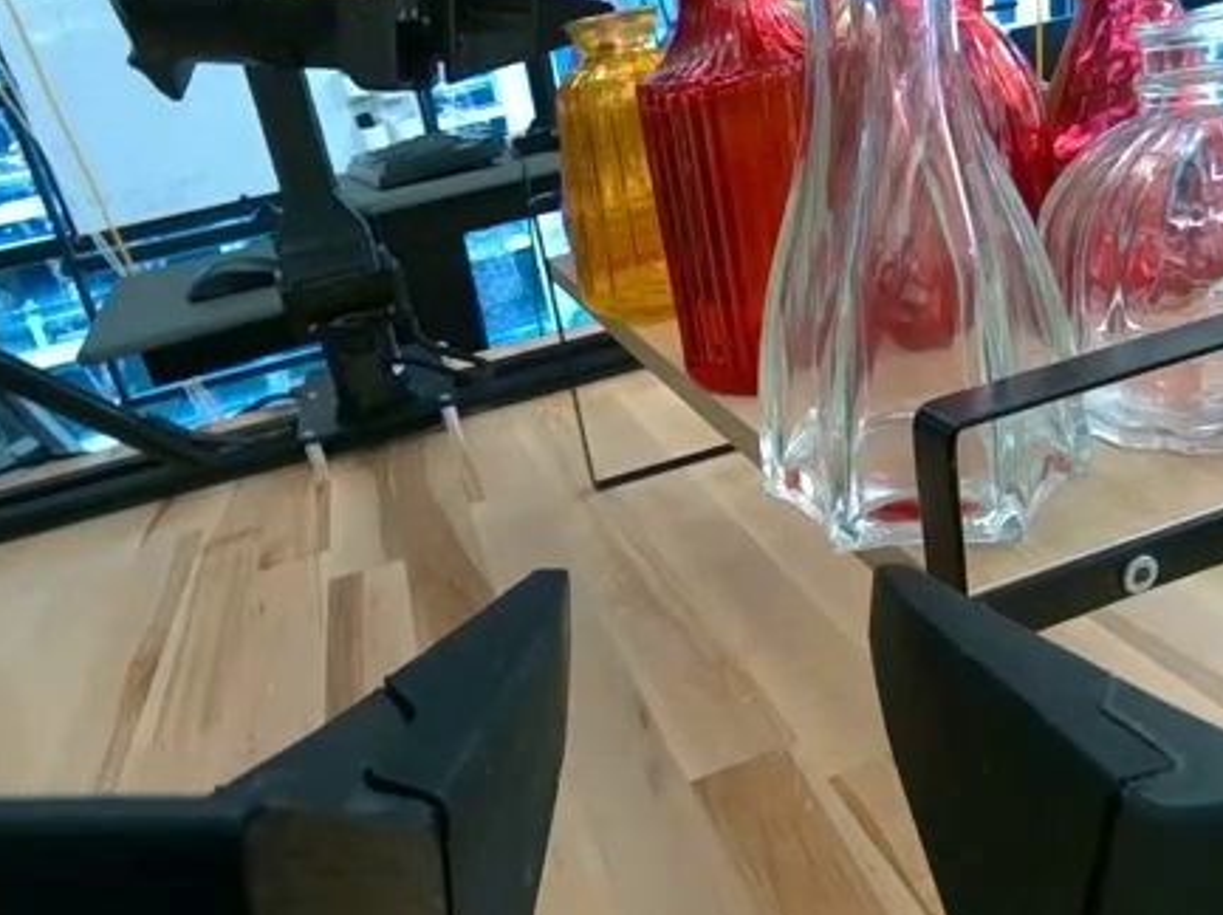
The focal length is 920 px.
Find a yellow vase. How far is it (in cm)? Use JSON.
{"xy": [611, 221], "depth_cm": 35.7}
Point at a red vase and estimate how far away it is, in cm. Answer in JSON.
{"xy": [724, 83], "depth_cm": 23.3}
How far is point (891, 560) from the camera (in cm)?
17.6
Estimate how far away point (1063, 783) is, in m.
0.067
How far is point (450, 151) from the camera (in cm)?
121.7
